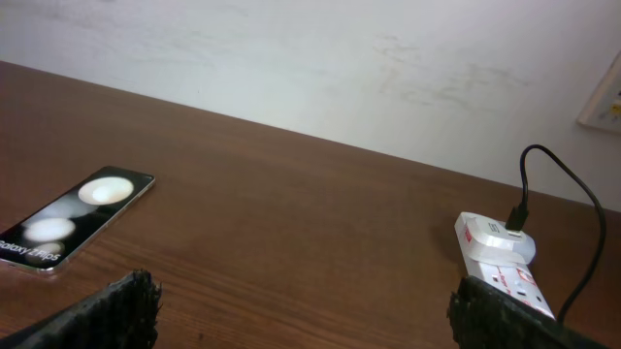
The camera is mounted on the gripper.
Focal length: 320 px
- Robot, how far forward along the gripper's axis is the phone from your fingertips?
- 16.3 cm
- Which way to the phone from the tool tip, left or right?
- left
